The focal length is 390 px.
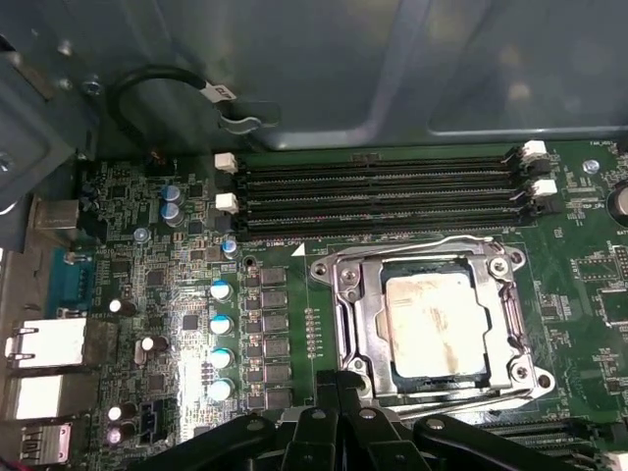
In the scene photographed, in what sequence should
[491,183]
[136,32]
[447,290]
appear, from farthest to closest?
[491,183] > [447,290] > [136,32]

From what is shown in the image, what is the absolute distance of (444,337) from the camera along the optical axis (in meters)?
0.166

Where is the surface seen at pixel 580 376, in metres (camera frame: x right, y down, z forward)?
(0.120, 0.061, 0.171)

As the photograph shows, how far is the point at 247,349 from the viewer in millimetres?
168

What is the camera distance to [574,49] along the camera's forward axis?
146 millimetres

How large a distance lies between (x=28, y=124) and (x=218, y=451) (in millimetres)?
113

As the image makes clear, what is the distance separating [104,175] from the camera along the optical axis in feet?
0.624

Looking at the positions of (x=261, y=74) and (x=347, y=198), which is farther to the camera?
(x=347, y=198)

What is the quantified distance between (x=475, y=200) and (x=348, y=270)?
74 millimetres

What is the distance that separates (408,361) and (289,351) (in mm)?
51

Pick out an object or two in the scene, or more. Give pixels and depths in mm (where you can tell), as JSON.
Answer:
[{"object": "chip", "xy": [432, 324], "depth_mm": 168}, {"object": "looped black cable", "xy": [154, 74]}, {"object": "green board", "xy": [167, 294], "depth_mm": 174}, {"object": "socket", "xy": [364, 338], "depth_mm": 167}, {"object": "thin wire lever", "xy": [455, 237]}, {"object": "grey case wall", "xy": [392, 69], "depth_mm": 152}]

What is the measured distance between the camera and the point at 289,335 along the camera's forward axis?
0.564 feet

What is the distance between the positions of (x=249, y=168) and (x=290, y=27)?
73mm

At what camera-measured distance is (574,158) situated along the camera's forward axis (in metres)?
0.204

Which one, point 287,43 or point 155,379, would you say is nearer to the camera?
point 287,43

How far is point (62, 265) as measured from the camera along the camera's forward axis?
0.167 metres

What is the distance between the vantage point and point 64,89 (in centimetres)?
13.3

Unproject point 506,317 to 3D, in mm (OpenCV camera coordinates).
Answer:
(87, 34, 172)
